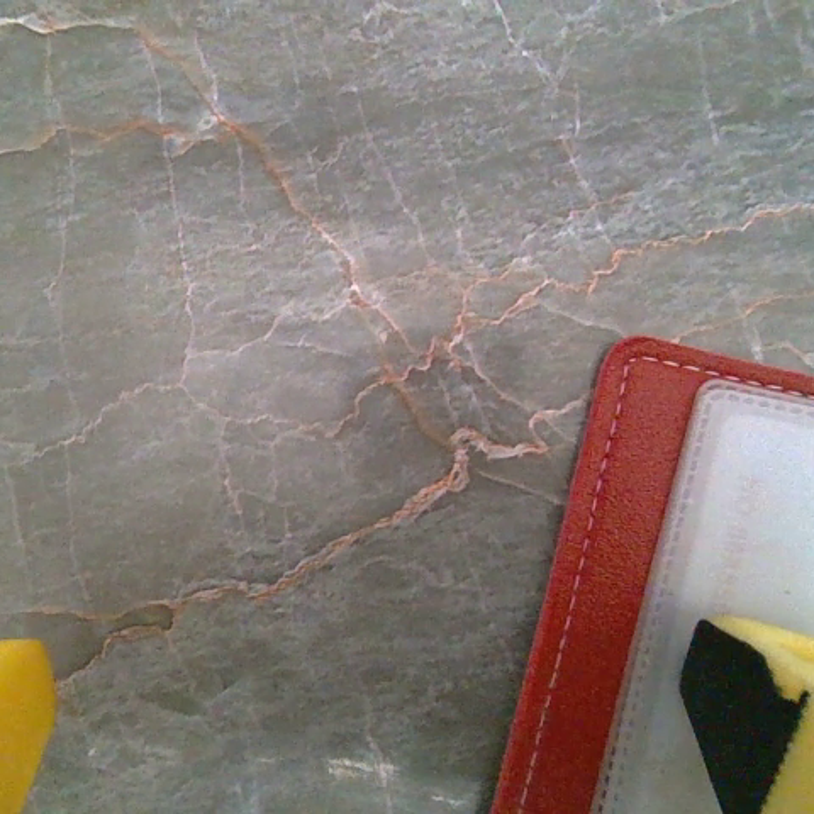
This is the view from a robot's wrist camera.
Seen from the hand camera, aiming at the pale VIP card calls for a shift up.
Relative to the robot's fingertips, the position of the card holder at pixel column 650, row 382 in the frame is higher.
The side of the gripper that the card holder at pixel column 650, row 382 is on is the right.
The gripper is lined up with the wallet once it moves 5.6 cm right and 1.8 cm up.
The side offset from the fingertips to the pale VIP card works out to 6.3 cm right.
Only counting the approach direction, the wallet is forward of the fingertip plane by 1.6 cm.
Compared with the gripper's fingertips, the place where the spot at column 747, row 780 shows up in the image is lower.
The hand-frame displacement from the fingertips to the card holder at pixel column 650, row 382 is 4.3 cm right, 3.2 cm up and 2.4 cm forward.
